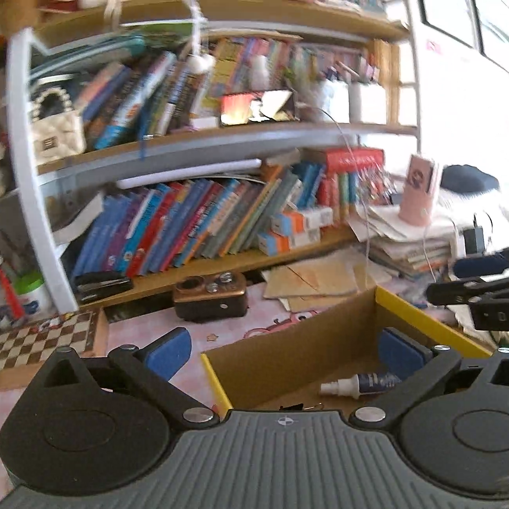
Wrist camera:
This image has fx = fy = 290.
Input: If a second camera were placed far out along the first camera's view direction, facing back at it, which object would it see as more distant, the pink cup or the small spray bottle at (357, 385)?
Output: the small spray bottle
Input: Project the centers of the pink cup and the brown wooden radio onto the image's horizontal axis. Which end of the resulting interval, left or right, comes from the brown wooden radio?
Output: left
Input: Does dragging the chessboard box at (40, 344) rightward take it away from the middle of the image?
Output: no
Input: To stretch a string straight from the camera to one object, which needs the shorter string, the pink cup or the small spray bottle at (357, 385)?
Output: the small spray bottle
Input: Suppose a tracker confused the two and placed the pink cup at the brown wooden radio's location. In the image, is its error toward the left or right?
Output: left
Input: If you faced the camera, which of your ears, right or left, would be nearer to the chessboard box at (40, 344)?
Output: right
